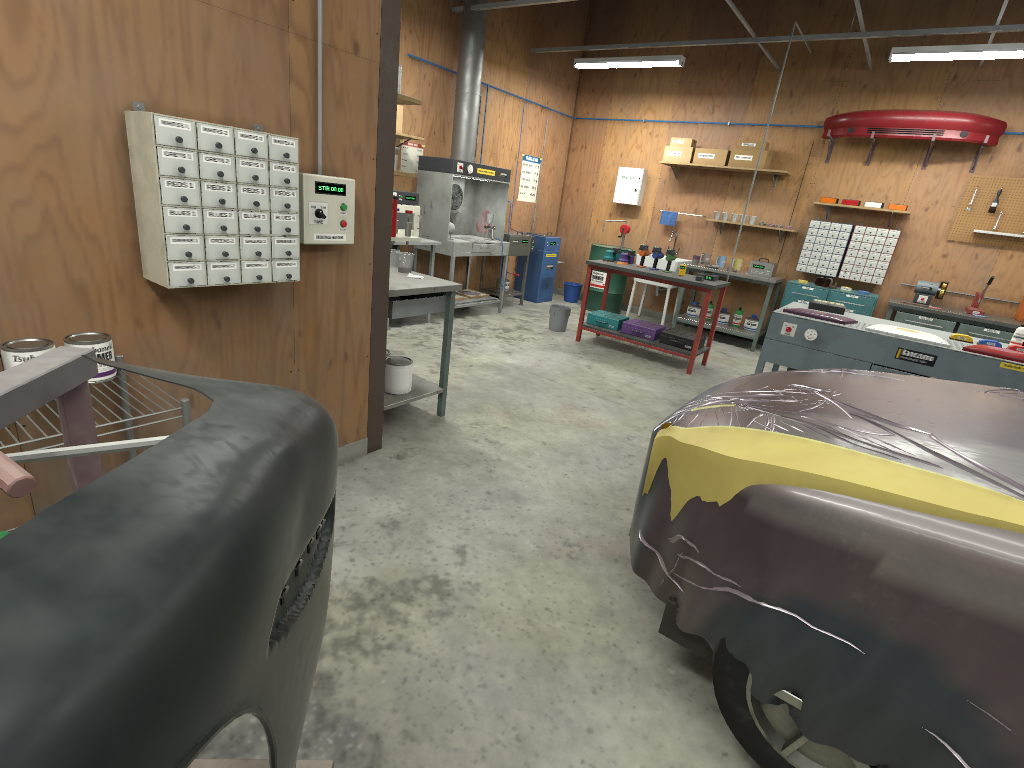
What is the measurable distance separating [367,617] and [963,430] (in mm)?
1858

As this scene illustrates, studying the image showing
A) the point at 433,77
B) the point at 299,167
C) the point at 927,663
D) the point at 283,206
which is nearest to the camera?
the point at 927,663

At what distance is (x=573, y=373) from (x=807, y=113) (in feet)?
13.932

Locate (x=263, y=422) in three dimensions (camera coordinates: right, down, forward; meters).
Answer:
(-0.315, 0.049, 0.663)

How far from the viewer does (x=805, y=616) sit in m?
1.224

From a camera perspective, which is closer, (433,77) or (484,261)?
(433,77)

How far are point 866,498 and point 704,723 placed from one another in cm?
88.2

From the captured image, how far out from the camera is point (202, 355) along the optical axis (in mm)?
1937

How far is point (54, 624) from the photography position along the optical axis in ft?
0.983

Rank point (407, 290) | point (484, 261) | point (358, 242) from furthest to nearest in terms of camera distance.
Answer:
point (484, 261)
point (407, 290)
point (358, 242)

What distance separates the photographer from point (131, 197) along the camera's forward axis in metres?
1.621

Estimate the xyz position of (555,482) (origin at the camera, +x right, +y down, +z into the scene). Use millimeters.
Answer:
(228, 517, 2745)

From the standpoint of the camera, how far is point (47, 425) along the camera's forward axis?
162.3cm

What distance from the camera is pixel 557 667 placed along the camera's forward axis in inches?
65.37

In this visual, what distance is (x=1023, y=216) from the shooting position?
196.63 inches

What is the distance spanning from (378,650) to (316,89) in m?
2.006

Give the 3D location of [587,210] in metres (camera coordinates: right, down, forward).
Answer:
(1.104, -2.536, 7.646)

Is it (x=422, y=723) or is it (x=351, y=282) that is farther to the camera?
(x=351, y=282)

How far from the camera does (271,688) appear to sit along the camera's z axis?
556 mm

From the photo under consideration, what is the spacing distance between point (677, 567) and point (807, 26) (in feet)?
21.842

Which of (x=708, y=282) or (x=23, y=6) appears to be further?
(x=708, y=282)

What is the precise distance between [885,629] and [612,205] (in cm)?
702.0

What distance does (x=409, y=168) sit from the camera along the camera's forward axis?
213.45 inches
